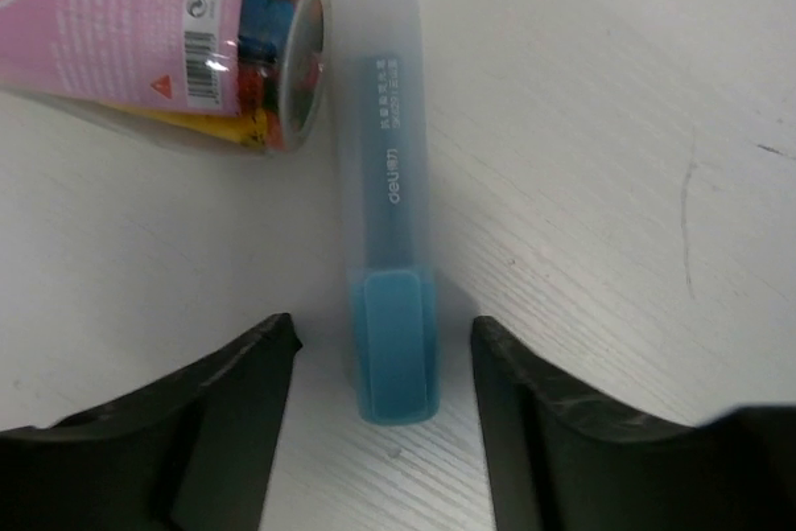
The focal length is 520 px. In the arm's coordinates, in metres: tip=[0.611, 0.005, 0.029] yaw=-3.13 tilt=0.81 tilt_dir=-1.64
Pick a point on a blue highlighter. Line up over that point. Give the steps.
Blue highlighter: pixel (384, 210)
Spot straight below the gripper: (380, 326)
Offset right in the picture ≈ 0.001 m
Offset up in the picture ≈ 0.033 m
Picture right, in the arm's axes = (cos(yaw), sin(yaw)) = (cos(-3.13), sin(-3.13)) = (-1.000, -0.012)
Picture up, in the arm's axes = (-sin(yaw), cos(yaw)) = (0.012, -1.000)
Move = offset right * picture right + offset up * picture up = 0.001 * (-1.000, -0.012) + 0.033 * (0.012, -1.000) = (-0.001, -0.033) m
Target = tip + move = (0.611, 0.005) + (-0.001, -0.033) = (0.610, -0.028) m
Length of the move = sqrt((-0.001)^2 + (-0.033)^2) = 0.033 m
Lined up before moving (within 0.02 m)? 0.033 >= 0.02, so no
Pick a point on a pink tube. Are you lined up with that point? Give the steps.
Pink tube: pixel (120, 25)
Spot straight below the gripper: (380, 326)
Offset right in the picture ≈ -0.051 m
Offset up in the picture ≈ 0.068 m
Picture right, in the arm's axes = (cos(yaw), sin(yaw)) = (cos(-3.13), sin(-3.13)) = (-1.000, -0.012)
Picture up, in the arm's axes = (-sin(yaw), cos(yaw)) = (0.012, -1.000)
Move = offset right * picture right + offset up * picture up = -0.051 * (-1.000, -0.012) + 0.068 * (0.012, -1.000) = (0.052, -0.067) m
Target = tip + move = (0.611, 0.005) + (0.052, -0.067) = (0.663, -0.062) m
Length of the move = sqrt(0.052^2 + (-0.067)^2) = 0.085 m
Lined up (within 0.02 m)? 0.085 >= 0.02, so no
